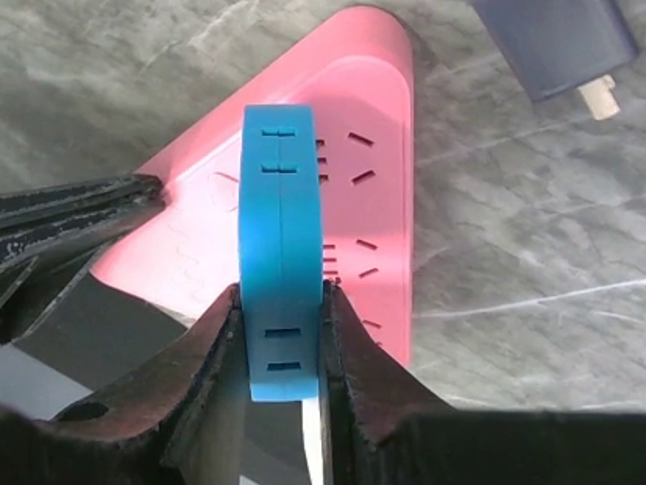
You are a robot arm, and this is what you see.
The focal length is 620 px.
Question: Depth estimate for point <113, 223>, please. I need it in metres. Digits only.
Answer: 0.180

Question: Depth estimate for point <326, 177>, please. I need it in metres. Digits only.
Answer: 0.178

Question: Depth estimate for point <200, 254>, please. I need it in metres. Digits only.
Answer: 0.210

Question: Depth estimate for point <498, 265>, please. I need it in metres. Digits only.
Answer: 0.239

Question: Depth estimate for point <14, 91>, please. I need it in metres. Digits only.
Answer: 0.238

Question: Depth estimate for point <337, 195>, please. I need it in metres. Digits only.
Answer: 0.181

